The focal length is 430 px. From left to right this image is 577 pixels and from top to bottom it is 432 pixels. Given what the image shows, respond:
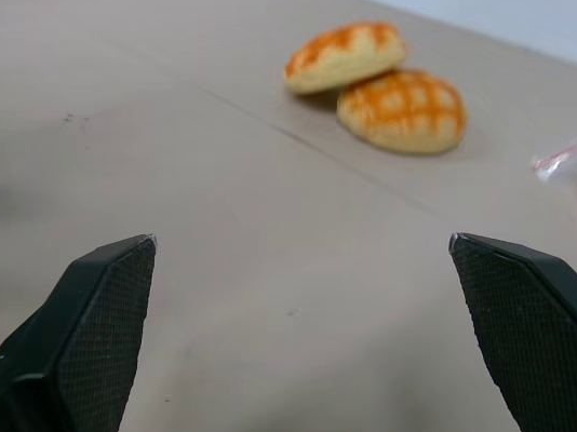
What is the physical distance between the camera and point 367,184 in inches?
9.80

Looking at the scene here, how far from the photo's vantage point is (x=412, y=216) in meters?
0.231

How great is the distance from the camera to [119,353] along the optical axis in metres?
0.075

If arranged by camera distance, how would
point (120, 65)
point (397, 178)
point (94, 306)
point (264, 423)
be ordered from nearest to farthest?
point (94, 306) < point (264, 423) < point (397, 178) < point (120, 65)

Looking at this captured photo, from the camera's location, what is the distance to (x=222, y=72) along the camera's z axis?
0.335 meters

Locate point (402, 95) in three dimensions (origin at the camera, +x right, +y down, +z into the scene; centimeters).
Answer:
(7.5, -8.0, 28.5)

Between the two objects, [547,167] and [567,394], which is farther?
[547,167]

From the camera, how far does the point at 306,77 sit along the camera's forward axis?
0.309 meters

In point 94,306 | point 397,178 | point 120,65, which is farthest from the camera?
point 120,65

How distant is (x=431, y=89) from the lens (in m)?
0.290

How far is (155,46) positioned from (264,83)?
0.376 feet

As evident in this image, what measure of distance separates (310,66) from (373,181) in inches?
4.35

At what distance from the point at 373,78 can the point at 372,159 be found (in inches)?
2.59

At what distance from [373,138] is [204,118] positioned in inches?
4.44

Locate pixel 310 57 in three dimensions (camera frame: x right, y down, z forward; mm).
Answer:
(16, -116, 308)

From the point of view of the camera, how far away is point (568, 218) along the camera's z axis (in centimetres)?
24.2

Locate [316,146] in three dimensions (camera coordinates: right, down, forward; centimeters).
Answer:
(1.7, -4.5, 27.2)

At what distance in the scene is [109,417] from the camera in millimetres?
71

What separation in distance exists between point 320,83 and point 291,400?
0.227 metres

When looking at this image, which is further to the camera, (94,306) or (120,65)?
(120,65)

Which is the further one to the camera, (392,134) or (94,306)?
(392,134)

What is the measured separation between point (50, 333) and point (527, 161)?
295mm

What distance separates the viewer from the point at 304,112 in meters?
0.302
